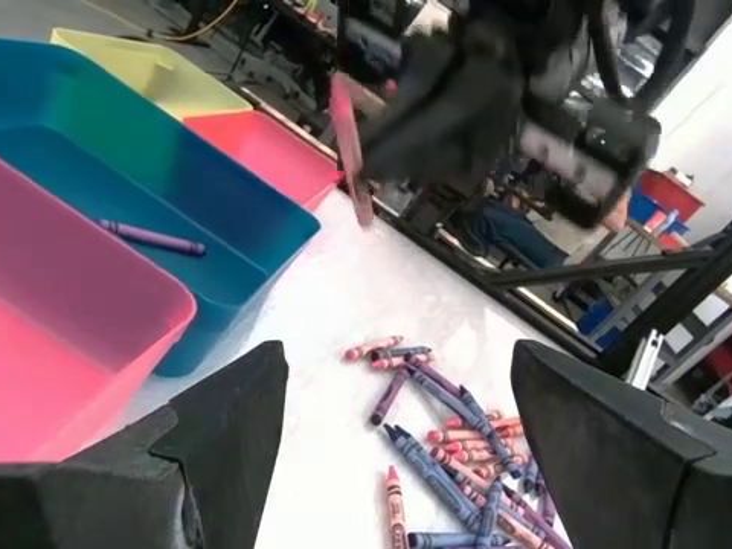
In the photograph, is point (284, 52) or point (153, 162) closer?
point (153, 162)

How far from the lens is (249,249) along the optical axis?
0.443 meters

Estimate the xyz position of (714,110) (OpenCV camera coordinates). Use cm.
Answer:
(321.0, -151.1, 461.5)

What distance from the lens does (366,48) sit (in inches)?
12.00

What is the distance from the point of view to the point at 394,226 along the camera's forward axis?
0.789 meters

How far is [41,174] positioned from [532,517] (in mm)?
455

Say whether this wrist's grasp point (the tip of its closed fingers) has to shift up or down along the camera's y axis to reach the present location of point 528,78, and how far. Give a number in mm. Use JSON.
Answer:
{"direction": "up", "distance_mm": 125}

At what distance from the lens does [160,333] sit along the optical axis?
246 millimetres

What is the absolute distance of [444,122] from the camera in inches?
10.06

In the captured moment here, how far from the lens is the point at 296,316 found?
0.422 metres

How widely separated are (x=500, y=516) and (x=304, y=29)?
4.621 meters

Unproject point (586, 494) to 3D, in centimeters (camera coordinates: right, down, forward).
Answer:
(3.5, 3.5, 7.9)

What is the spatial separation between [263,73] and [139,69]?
4.327 m

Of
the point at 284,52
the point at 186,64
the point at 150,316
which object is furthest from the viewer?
the point at 284,52

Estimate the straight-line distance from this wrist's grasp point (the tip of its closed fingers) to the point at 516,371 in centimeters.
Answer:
2.5

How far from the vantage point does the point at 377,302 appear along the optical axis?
0.536 m

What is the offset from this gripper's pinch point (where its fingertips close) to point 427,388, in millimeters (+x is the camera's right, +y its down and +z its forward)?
(48, 81, 333)

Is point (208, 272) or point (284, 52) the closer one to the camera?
point (208, 272)

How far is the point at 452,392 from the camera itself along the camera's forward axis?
44.6 centimetres

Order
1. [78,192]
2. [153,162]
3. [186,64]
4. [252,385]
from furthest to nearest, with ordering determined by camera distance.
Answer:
[186,64] > [153,162] > [78,192] > [252,385]

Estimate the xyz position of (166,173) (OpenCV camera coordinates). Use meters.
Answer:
(-0.175, -0.089, 0.429)

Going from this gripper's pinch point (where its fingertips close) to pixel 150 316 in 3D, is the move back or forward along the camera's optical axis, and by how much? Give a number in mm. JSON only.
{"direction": "forward", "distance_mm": 135}

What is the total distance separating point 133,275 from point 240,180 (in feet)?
0.659

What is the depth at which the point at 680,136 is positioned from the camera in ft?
15.640

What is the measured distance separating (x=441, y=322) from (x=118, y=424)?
413mm

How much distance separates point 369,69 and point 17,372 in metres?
0.257
